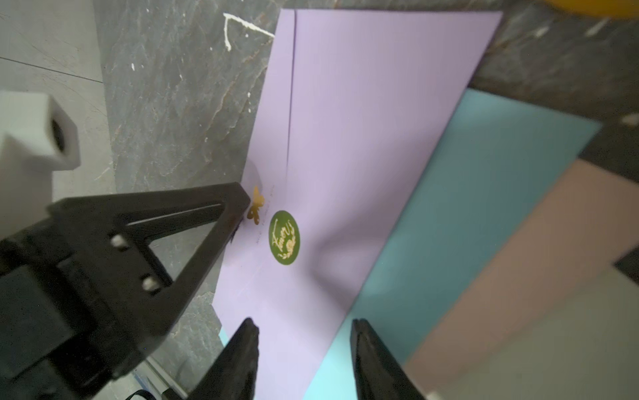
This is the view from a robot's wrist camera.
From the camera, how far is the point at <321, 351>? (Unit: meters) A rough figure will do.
0.13
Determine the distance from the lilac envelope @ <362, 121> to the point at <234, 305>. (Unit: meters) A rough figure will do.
0.16
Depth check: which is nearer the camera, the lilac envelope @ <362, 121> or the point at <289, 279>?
lilac envelope @ <362, 121>
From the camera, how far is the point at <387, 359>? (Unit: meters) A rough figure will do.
0.07
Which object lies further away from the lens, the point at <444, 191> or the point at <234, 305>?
point at <234, 305>
